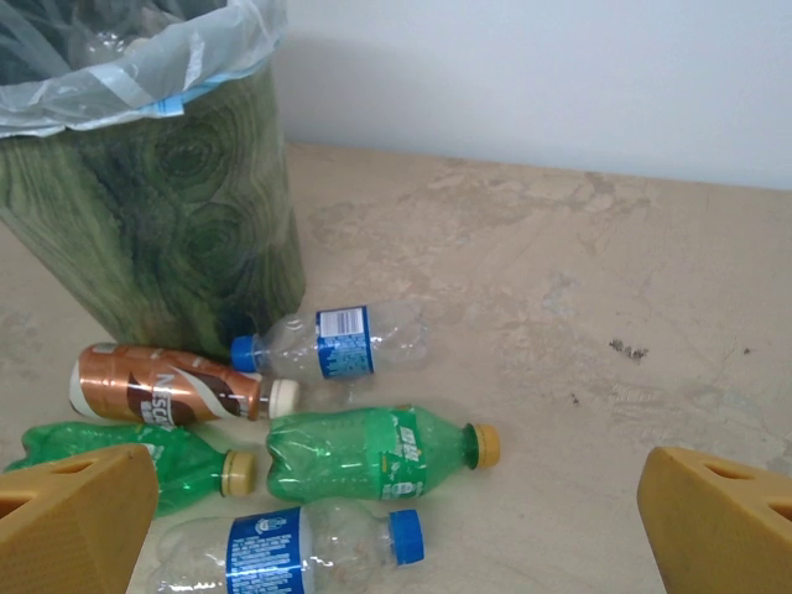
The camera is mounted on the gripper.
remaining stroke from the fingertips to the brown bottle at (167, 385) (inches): 9
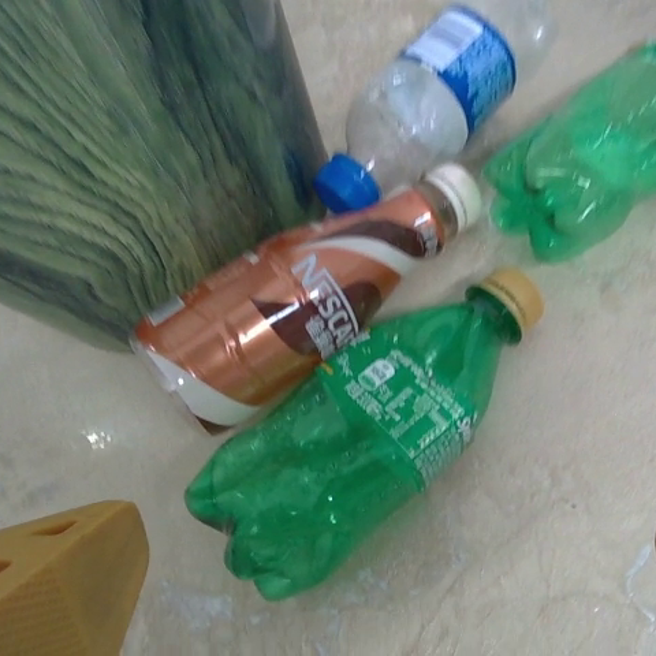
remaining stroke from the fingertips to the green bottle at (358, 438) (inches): 3
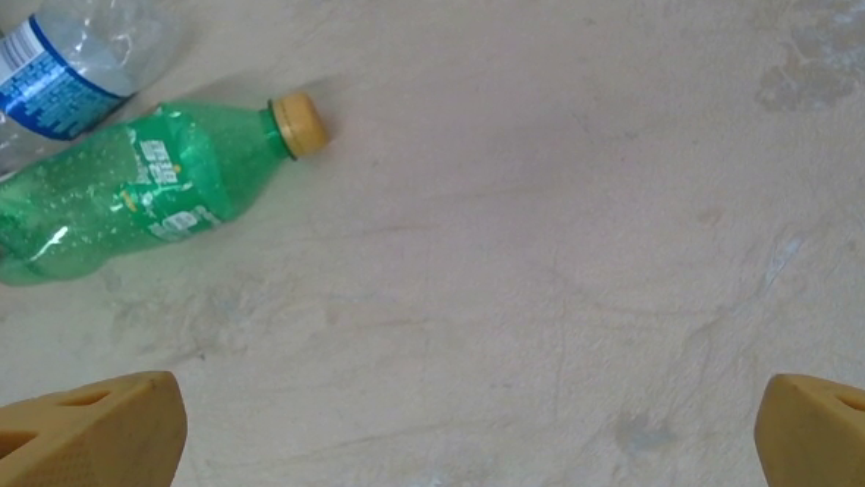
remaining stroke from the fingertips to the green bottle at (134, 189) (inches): 6
